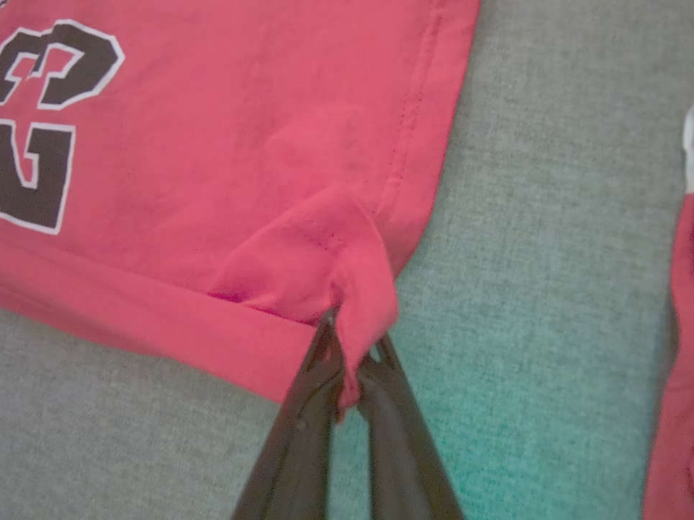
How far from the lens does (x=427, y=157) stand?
0.395ft

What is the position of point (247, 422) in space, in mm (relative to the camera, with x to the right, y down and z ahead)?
(-33, 54, 114)

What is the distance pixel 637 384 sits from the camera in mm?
99

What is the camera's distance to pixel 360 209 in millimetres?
110

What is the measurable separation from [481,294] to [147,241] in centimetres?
11.8

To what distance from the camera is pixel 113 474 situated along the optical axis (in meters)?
0.118

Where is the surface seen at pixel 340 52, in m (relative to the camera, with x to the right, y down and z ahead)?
(-0.002, -0.077, 0.137)

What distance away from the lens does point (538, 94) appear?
0.125 meters

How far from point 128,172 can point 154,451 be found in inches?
4.07

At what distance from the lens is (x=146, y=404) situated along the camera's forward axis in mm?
121

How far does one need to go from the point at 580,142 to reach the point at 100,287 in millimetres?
171

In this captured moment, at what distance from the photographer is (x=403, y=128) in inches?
4.90

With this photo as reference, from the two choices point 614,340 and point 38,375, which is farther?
point 38,375

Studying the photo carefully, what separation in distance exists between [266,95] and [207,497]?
0.144 meters

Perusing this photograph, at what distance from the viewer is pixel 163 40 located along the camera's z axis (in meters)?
0.152

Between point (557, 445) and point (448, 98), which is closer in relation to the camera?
point (557, 445)

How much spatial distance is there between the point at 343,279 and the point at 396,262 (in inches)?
0.78

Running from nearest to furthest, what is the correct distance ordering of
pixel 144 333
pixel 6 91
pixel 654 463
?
pixel 654 463 → pixel 144 333 → pixel 6 91

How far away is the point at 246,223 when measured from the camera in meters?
0.125

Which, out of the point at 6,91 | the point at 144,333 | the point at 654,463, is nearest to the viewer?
the point at 654,463

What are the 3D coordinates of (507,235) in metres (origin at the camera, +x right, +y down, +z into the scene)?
(0.051, -0.008, 0.114)

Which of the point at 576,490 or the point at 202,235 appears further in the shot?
the point at 202,235

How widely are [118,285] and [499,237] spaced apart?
13.0 cm
